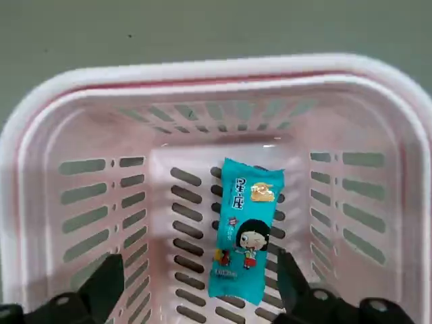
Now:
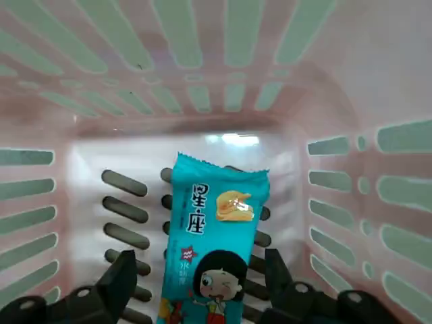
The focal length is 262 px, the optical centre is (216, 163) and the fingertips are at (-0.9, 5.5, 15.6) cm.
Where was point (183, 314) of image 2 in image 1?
[230, 258]
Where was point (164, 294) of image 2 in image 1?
[218, 246]
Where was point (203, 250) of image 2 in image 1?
[242, 219]
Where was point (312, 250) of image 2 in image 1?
[311, 222]
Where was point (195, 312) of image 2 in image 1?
[237, 257]
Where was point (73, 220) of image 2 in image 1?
[154, 200]
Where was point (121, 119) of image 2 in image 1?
[184, 135]
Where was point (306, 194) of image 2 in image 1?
[308, 185]
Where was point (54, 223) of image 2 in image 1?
[144, 202]
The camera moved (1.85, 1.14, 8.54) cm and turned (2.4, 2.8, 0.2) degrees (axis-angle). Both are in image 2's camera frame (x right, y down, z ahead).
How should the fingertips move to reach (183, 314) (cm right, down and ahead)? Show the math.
Same point in image 1: (230, 258)
Lens distortion: small
Corrected for the turn = (230, 258) rotated by (-2.4, -2.8, -0.2) degrees = (218, 270)
Disparity in y = 270 - 314 = -44 px
Pixels from centre = 270 - 163 = 107 px
Depth = (focal length * move down - pixels from centre * move ahead) / disparity = (262 * 1.14 - 107 * 8.54) / (-44) = (298.68 - 913.78) / (-44) = -615.1 / (-44) = 14.0 cm
Right of the camera = (x - centre x) * depth / focal length = (183 - 216) * 14.0 / 262 = -1.8 cm
Down from the camera = (y - centre y) * depth / focal length = (314 - 163) * 14.0 / 262 = 8.1 cm
Offset = (right, down, depth) - fingertips = (-1.8, 8.1, 14.0) - (-0.9, 5.5, 15.6) = (-0.9, 2.6, -1.6) cm
Between the fingers? no
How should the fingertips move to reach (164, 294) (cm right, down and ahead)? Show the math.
Same point in image 1: (218, 246)
Lens distortion: small
Corrected for the turn = (218, 246) rotated by (-2.4, -2.8, -0.2) degrees = (205, 258)
Disparity in x = 205 - 164 = 41 px
Pixels from centre = 205 - 216 = -11 px
Depth = (focal length * move right - pixels from centre * move ahead) / disparity = (262 * 1.85 - (-11) * 8.54) / 41 = (484.7 - (-93.94)) / 41 = 578.64 / 41 = 14.1 cm
Right of the camera = (x - centre x) * depth / focal length = (164 - 216) * 14.1 / 262 = -2.8 cm
Down from the camera = (y - centre y) * depth / focal length = (294 - 163) * 14.1 / 262 = 7.0 cm
Offset = (right, down, depth) - fingertips = (-2.8, 7.0, 14.1) - (-0.9, 5.5, 15.6) = (-1.9, 1.5, -1.5) cm
Between the fingers? maybe
